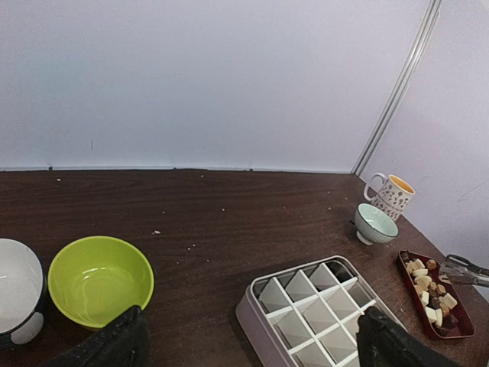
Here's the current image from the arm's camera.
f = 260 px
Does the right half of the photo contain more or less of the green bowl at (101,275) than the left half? less
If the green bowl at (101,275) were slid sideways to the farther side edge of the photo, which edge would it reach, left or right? right
